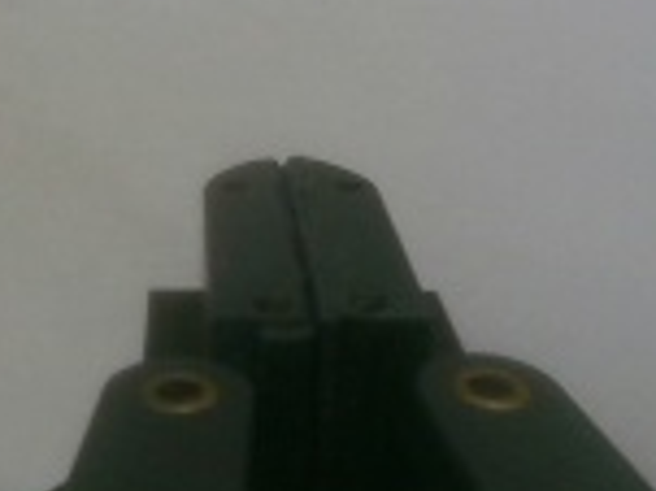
(1) Which one is farther, camera-wise: pixel (488,375) or pixel (62,371)?
Solution: pixel (62,371)
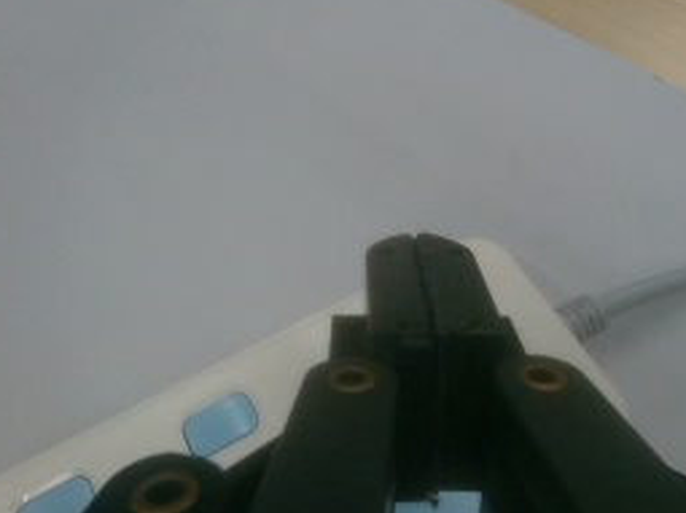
(2) Which one is farther, camera-wise: pixel (4,457) or pixel (423,288)?
Solution: pixel (4,457)
